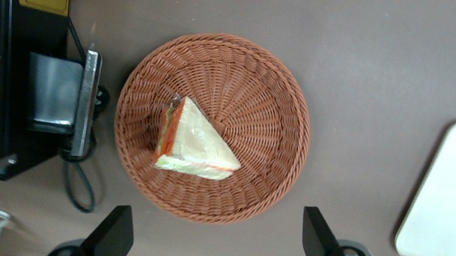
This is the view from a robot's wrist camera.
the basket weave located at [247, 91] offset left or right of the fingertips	right by 0.9 in
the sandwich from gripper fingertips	9.0 in
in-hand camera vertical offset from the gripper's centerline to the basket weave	up by 1.7 in
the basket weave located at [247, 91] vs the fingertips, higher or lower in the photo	higher
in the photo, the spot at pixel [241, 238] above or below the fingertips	below
